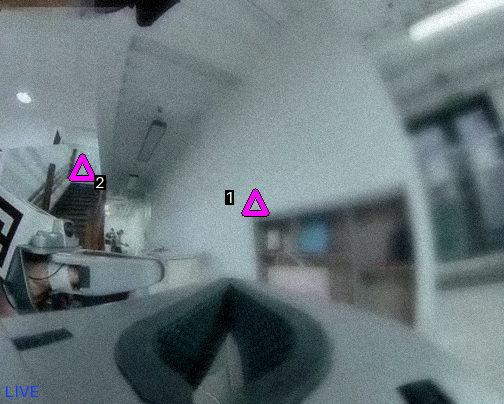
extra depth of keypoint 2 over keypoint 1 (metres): 2.17
